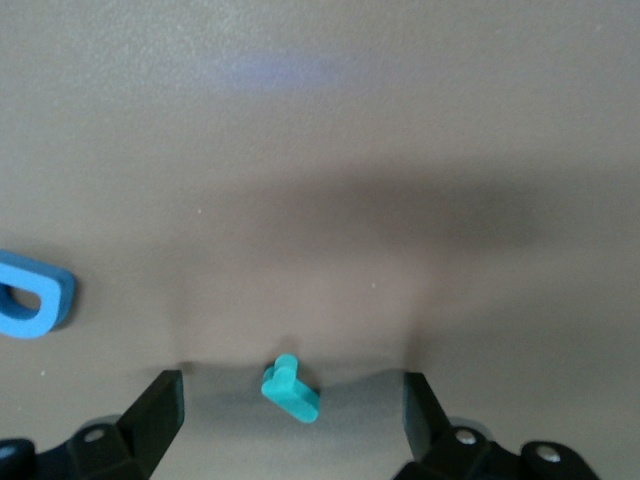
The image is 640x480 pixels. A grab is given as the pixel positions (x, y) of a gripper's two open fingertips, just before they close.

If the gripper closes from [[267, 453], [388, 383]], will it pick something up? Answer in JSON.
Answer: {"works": false, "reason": "slips"}

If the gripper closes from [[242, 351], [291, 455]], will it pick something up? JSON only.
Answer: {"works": false, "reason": "slips"}

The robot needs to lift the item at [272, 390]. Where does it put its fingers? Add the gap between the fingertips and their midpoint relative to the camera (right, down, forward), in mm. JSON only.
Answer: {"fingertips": [[213, 341], [369, 430]], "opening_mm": 72, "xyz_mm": [-11, 57, 150]}

